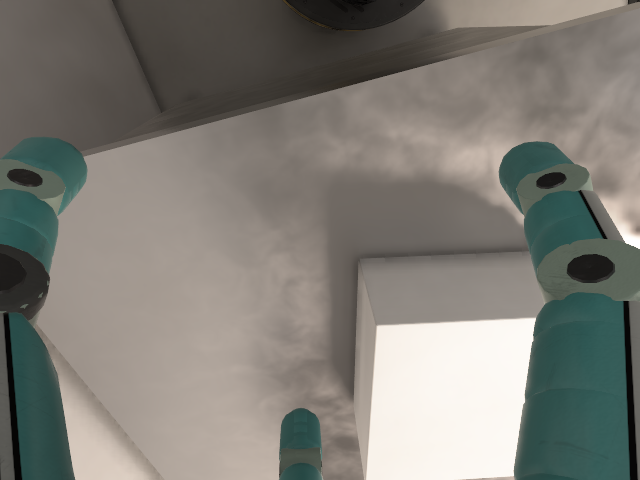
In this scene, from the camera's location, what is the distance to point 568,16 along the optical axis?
47.31 inches

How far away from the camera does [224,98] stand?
101.4 centimetres

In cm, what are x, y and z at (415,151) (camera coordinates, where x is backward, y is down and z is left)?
(-46.1, -10.9, -11.8)

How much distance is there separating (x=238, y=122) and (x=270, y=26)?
916 mm

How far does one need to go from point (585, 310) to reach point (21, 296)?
95 mm

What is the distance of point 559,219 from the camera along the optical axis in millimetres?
82

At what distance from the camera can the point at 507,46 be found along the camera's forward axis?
0.41 meters

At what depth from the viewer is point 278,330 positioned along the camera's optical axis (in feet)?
1.94

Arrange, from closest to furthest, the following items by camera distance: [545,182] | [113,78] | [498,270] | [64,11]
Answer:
[545,182] → [498,270] → [64,11] → [113,78]

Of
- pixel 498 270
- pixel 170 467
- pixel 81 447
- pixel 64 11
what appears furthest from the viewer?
pixel 64 11

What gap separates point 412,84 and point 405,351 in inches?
12.02

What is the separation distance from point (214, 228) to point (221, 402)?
0.35 meters

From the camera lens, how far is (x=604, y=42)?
0.41m

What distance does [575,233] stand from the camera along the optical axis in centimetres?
7.7

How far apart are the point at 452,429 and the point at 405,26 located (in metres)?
1.17

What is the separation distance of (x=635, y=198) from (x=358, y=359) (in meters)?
0.45

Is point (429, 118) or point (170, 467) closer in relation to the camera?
point (429, 118)

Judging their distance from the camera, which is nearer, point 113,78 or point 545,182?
point 545,182

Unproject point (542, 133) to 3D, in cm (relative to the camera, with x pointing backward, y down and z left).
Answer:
(-45.7, -13.0, -27.3)

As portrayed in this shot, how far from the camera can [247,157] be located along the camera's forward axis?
0.45 m

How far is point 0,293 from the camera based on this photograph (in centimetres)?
6.1

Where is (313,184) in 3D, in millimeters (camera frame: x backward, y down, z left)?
(-475, -71, 8)

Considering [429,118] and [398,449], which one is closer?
[429,118]
